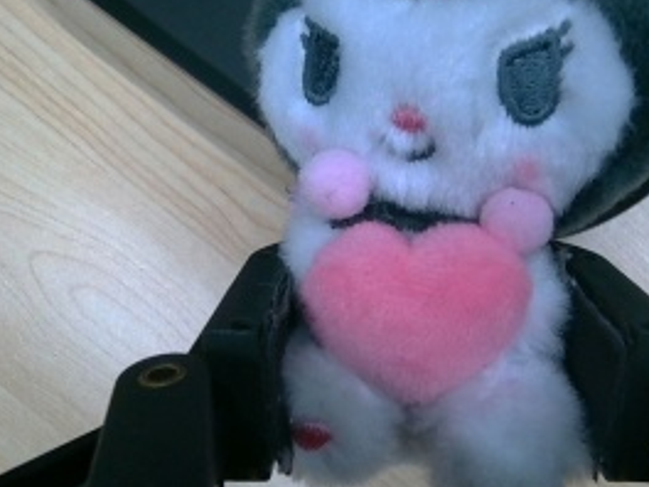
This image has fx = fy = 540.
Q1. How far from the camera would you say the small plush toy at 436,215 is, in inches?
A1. Somewhere near 3.0 inches.

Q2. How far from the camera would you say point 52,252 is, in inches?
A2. Somewhere near 8.6 inches.

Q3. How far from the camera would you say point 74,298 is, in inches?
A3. Somewhere near 8.5 inches.

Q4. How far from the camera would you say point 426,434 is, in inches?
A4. Somewhere near 3.0 inches.

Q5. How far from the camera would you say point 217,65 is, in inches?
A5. Somewhere near 8.5 inches.

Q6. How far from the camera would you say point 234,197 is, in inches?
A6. Somewhere near 8.3 inches.

